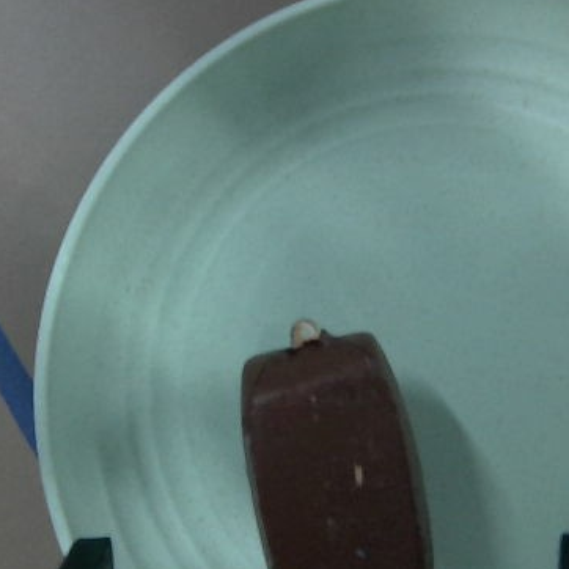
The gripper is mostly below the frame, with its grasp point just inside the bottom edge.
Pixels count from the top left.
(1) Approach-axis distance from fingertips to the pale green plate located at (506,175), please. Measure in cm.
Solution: Roughly 4.2cm.
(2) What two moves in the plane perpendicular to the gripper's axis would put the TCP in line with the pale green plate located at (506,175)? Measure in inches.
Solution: Right: 1.9in / up: 3.3in.
